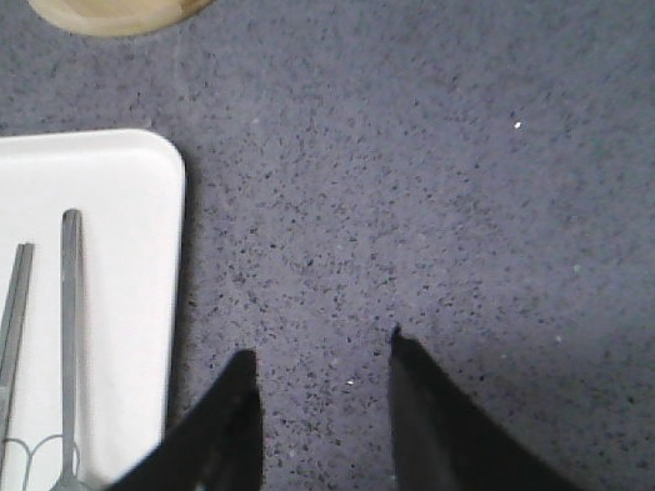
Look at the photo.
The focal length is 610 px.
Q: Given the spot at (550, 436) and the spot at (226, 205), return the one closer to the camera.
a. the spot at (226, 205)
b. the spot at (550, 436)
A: b.
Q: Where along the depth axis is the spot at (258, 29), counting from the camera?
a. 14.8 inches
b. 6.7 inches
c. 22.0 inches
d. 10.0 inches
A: a.
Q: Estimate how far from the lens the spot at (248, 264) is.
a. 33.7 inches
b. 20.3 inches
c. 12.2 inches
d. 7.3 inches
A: c.
